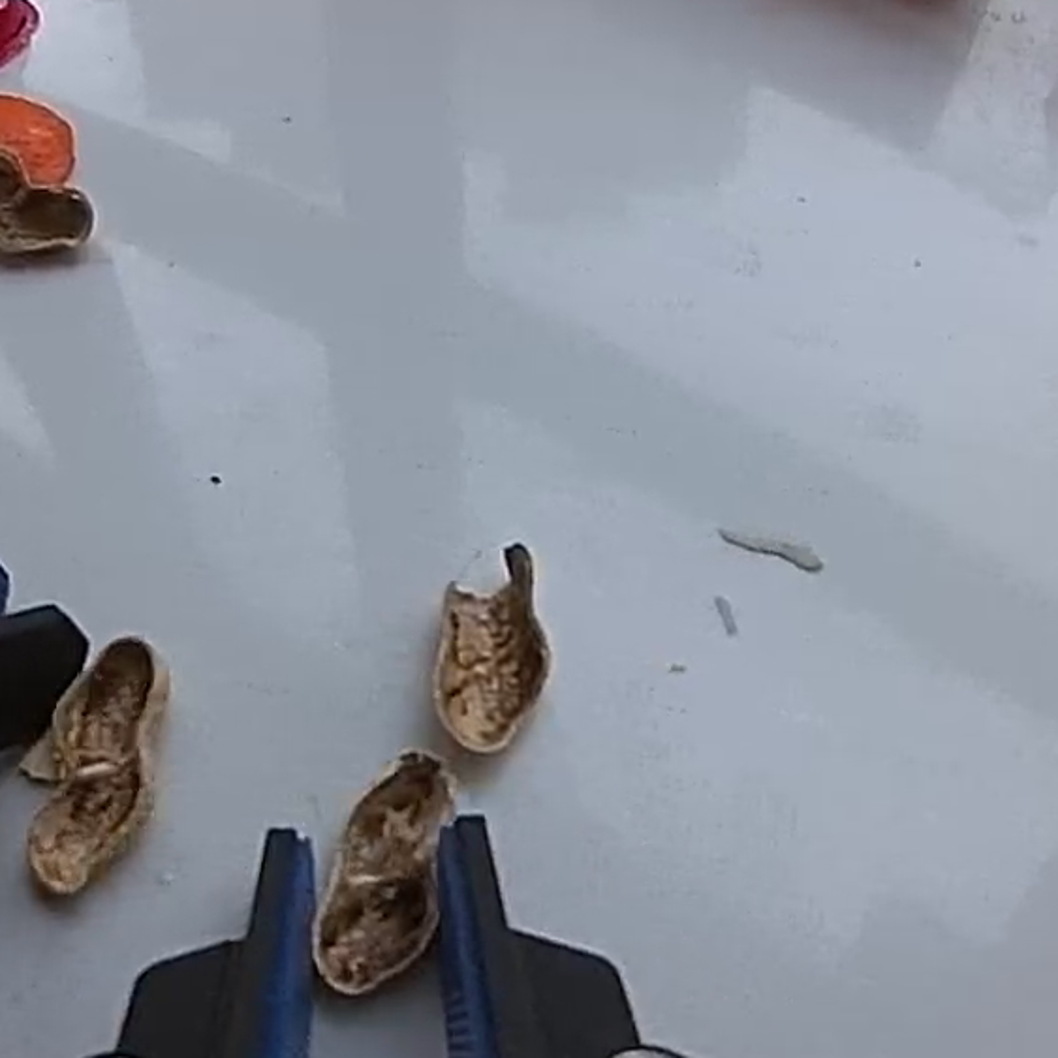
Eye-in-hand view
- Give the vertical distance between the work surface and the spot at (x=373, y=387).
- Around 0.0 cm
